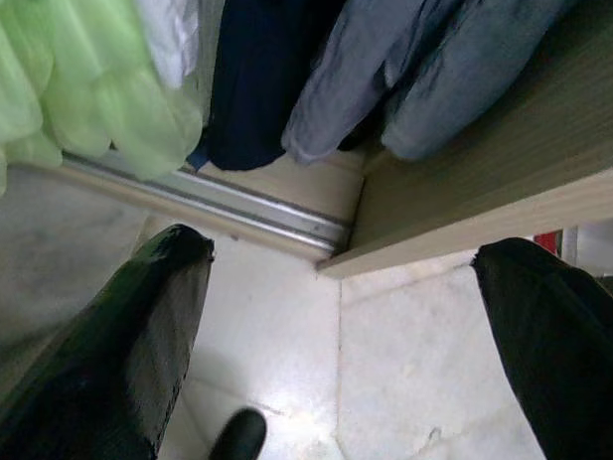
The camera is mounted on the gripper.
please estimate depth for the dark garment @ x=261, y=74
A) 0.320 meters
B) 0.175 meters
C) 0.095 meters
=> A)
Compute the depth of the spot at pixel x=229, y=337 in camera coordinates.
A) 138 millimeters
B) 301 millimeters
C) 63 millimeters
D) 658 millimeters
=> D)
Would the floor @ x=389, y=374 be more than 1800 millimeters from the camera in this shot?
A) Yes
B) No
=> B)
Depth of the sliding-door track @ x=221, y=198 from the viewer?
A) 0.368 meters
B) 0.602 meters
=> B)
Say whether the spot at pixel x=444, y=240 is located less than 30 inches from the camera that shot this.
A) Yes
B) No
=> A)
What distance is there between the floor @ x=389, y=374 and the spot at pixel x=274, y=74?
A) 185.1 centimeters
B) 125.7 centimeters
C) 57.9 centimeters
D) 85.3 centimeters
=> C)
